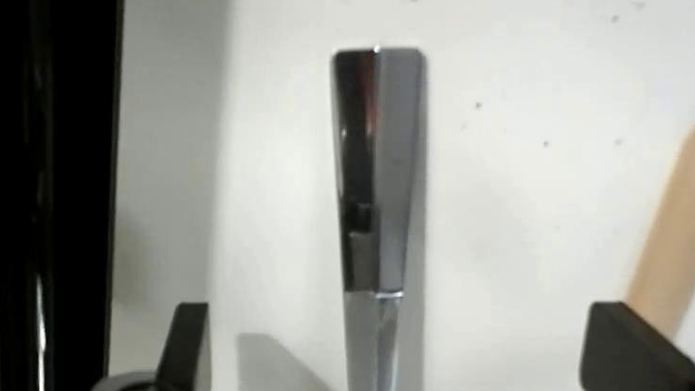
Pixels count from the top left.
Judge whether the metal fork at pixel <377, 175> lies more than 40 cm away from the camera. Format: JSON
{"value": false}
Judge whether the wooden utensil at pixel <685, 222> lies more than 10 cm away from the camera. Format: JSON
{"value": true}
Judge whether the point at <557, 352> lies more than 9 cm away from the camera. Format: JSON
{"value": true}
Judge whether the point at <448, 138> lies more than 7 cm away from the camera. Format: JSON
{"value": true}
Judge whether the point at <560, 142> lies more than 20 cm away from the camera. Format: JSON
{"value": false}
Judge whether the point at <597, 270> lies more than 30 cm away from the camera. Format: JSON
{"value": false}
